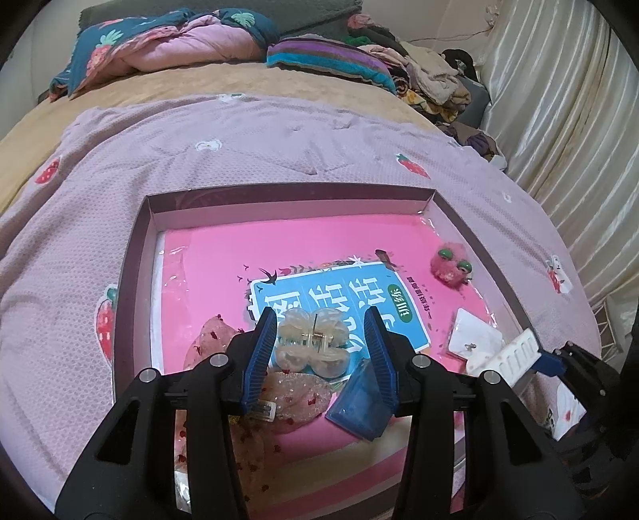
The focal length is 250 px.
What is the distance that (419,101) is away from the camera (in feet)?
4.293

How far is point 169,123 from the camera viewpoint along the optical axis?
28.5 centimetres

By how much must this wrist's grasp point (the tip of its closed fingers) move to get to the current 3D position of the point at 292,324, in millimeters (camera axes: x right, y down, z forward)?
(-15, 4, 5)

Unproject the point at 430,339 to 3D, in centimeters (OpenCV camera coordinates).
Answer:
(8.9, 6.8, 17.4)

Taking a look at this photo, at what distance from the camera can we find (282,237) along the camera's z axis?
0.208 m

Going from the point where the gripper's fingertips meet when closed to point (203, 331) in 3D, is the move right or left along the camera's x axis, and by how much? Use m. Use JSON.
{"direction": "left", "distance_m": 0.064}

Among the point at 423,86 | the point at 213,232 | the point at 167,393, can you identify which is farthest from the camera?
the point at 423,86

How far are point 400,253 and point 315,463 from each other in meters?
0.193

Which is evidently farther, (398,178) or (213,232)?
(398,178)

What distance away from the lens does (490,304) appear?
0.678 feet

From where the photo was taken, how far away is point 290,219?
22.3cm

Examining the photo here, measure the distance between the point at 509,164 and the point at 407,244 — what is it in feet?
5.438

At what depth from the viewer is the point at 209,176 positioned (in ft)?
0.753

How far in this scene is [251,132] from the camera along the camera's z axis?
12.16 inches

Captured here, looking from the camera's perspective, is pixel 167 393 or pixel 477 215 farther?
pixel 477 215

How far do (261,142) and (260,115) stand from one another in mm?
110

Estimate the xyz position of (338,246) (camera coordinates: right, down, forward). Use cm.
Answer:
(1.7, -0.8, 21.7)

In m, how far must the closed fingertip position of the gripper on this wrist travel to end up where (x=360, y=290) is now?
0.065

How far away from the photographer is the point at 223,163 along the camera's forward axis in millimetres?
248

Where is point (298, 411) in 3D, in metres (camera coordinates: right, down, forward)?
(-0.010, 0.079, 0.106)

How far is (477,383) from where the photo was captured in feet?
0.203

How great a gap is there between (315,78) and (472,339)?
94.1 centimetres

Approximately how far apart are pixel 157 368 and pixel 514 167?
6.126 feet

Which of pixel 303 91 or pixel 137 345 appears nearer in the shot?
pixel 137 345

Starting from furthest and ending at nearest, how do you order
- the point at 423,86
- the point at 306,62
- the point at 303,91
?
the point at 423,86, the point at 306,62, the point at 303,91

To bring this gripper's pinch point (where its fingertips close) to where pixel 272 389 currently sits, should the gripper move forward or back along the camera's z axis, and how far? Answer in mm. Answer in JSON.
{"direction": "back", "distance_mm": 24}

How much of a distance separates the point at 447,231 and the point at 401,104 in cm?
78.8
